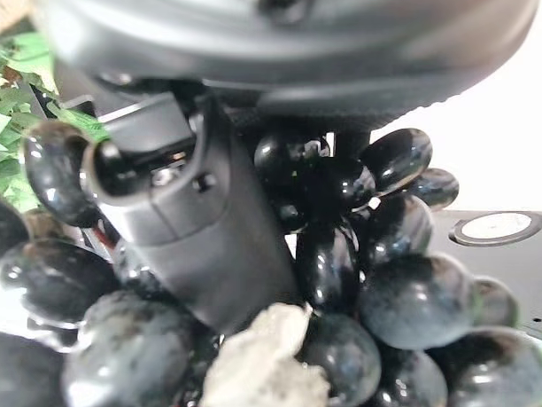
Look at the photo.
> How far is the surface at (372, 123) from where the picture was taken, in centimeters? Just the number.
7.6
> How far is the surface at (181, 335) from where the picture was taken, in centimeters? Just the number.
6.9
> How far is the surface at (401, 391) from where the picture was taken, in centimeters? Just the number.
7.1
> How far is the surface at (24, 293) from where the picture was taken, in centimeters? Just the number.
7.1
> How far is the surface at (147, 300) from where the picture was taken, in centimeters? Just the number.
7.3
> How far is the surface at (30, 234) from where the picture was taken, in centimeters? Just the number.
8.1
